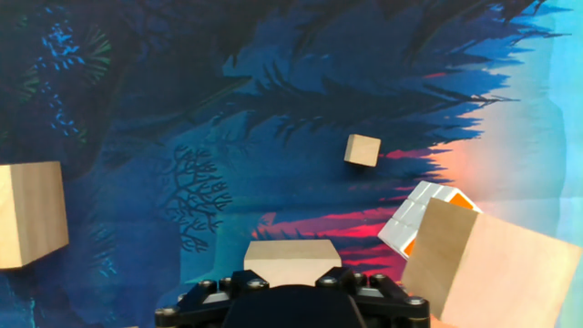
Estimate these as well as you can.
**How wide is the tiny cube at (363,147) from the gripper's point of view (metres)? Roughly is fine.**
0.02 metres

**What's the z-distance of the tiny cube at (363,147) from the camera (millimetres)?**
295 millimetres

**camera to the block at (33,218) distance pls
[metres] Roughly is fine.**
0.26 metres

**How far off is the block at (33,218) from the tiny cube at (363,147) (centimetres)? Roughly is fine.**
22 centimetres

